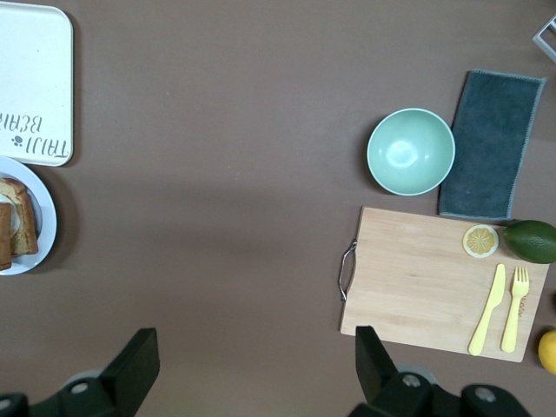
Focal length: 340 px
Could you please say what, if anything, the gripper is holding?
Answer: The gripper does not appear to be holding anything.
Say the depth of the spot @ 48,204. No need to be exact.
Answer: 588 mm
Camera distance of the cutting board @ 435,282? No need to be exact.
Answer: 585 mm
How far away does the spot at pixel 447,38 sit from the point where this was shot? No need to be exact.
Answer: 535 mm
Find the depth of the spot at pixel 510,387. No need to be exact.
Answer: 613 mm
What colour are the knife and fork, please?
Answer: The knife and fork are yellow.
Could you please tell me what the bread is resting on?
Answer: On a plate
